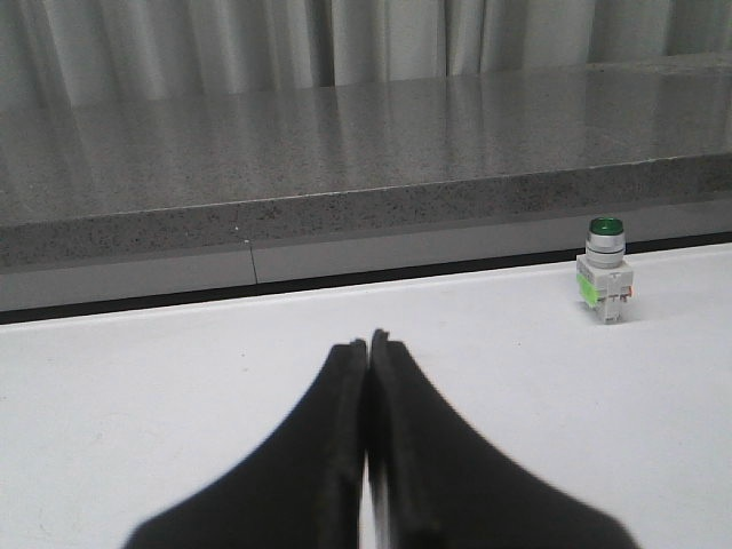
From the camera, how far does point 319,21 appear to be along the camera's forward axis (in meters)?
1.037

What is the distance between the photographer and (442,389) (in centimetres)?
39.7

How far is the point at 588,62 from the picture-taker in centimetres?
114.1

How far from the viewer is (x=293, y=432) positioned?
0.083 metres

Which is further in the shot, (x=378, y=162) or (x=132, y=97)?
(x=132, y=97)

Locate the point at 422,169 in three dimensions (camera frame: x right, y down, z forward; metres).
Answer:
(0.054, -0.077, 0.543)

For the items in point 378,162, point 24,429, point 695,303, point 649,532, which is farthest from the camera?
point 378,162

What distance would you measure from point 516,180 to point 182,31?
79.4 cm

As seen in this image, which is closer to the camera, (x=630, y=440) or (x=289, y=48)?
(x=630, y=440)

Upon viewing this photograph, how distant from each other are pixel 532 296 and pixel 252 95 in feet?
2.382

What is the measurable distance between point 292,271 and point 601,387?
289mm

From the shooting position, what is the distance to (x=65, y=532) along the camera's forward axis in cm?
31.2

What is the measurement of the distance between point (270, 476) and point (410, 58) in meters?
1.070

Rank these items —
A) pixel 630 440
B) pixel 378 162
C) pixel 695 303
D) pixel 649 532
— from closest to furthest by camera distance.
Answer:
pixel 649 532, pixel 630 440, pixel 695 303, pixel 378 162

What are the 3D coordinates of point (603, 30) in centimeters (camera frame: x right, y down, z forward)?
(47.6, -44.1, 114.1)

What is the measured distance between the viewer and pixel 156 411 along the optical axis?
397 mm

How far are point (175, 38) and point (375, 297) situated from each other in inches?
30.13

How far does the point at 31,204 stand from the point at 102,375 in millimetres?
202

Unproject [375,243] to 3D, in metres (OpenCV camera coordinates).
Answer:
(0.008, -0.006, 0.535)

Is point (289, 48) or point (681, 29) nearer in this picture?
point (289, 48)

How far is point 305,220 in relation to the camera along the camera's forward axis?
0.506m

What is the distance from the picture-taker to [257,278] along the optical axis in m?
0.543

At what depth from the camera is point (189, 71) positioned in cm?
107.5
